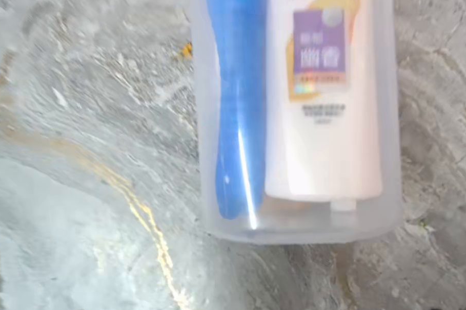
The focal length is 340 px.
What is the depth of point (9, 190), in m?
0.182
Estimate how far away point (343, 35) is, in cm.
11.5
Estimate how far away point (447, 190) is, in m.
0.153
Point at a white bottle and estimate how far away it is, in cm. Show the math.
Pixel: (322, 118)
Endpoints: (266, 49), (373, 49)
Span in the image = 373 − 266 = 107 px
Real span ≈ 3.7 cm
Distance from the camera = focal length × real span ÷ span in the image = 340 × 3.7 ÷ 107 = 11.8 cm
